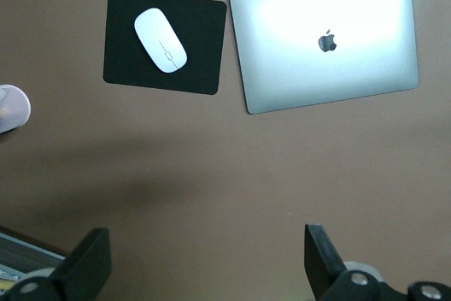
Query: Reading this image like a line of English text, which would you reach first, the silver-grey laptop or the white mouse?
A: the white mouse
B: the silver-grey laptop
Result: A
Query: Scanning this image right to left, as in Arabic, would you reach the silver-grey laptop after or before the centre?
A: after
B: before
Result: B
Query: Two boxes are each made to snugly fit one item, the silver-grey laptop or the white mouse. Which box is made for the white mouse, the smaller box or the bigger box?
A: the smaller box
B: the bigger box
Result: A
